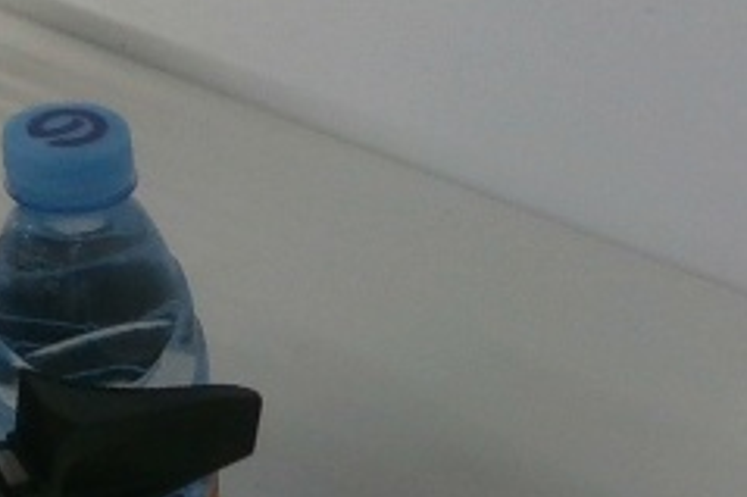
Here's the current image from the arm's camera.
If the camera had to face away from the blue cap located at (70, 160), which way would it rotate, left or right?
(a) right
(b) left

(a)

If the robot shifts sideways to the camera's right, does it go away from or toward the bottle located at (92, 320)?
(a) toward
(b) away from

(b)

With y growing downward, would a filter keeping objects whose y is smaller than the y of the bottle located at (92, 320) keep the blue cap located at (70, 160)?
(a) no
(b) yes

(b)

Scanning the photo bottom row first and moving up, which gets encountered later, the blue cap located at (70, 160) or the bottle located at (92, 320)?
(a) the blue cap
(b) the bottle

(a)

